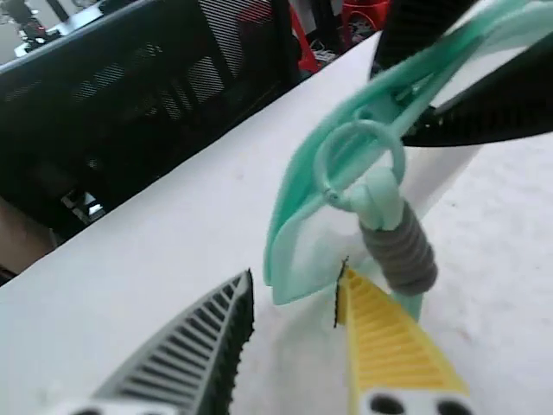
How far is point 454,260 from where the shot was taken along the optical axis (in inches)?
11.38

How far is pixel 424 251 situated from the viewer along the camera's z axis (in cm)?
12.3

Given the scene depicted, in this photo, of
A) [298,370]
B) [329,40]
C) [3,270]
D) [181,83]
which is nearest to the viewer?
[298,370]

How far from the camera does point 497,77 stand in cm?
12.7

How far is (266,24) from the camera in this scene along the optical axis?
24.54 inches

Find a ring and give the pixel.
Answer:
(359,156)

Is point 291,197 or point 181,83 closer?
point 291,197

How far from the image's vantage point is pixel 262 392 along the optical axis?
0.890ft

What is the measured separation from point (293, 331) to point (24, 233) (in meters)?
1.07

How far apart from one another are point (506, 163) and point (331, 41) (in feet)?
6.53

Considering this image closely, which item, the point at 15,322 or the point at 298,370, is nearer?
the point at 298,370

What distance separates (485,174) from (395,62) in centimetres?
23.6

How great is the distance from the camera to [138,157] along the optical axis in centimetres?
62.8

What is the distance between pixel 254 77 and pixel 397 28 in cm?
56.2

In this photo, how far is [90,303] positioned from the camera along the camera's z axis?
397 mm

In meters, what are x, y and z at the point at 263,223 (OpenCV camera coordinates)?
(-0.014, 0.015, 0.389)

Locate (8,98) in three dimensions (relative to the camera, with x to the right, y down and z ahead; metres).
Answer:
(-0.318, -0.131, 0.462)

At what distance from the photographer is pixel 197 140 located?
653mm
